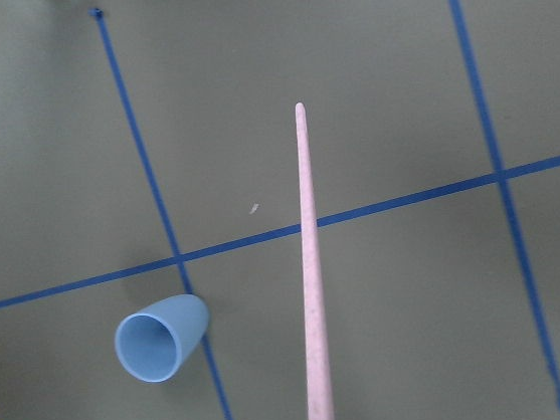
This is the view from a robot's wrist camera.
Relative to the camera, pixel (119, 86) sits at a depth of 58.7 cm.
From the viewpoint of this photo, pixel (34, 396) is 69.9 cm away.
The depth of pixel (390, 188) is 51.7 cm.
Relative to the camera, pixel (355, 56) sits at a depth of 50.6 cm.
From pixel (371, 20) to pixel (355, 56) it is 4.0 cm.
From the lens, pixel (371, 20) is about 49.7 cm away.
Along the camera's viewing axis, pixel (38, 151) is 63.2 cm out.
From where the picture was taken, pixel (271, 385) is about 59.1 cm away.
